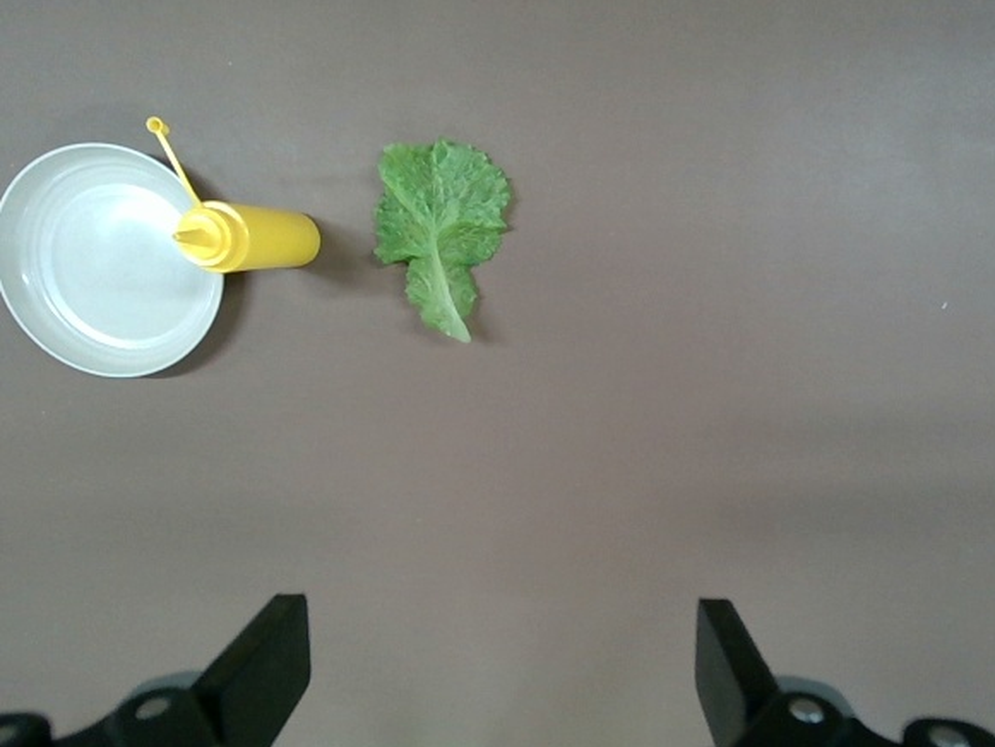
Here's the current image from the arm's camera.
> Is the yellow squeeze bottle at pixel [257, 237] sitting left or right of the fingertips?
Left
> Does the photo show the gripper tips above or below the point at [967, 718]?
Above
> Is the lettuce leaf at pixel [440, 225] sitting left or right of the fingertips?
Left
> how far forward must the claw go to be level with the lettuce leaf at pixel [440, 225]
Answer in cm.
Approx. 41.1 centimeters
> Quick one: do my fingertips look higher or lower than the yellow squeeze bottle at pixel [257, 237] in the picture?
Lower
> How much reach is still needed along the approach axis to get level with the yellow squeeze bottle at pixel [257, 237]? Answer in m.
Approx. 0.319 meters
